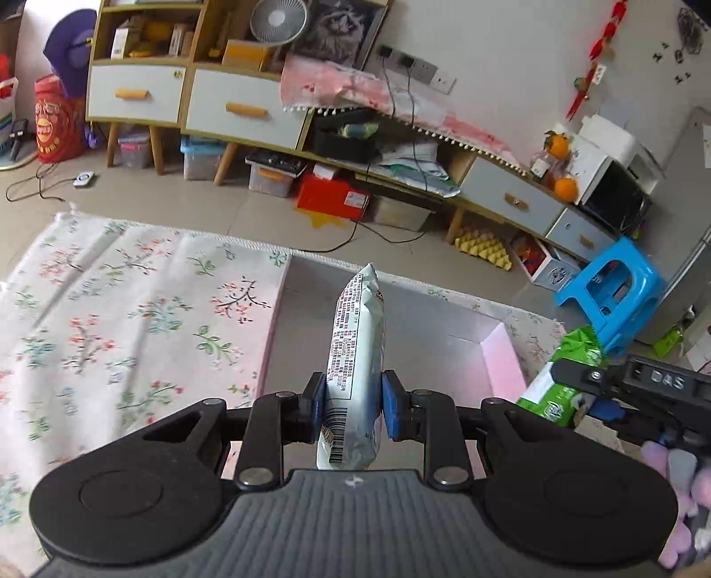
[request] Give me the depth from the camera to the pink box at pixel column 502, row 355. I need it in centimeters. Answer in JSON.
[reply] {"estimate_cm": 33.2}
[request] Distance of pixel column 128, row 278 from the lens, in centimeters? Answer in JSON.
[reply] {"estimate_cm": 25.8}
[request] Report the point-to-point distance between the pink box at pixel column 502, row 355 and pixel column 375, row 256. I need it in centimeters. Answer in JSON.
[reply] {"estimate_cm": 71.3}
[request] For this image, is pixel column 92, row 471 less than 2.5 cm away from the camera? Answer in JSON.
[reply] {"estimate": false}
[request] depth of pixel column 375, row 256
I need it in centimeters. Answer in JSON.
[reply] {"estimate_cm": 101.1}
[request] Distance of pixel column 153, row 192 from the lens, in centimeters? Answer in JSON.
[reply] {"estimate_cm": 86.3}
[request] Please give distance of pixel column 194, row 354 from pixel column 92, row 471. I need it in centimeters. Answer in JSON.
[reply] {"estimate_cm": 20.3}
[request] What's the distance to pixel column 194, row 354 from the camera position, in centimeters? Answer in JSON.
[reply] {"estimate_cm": 23.8}
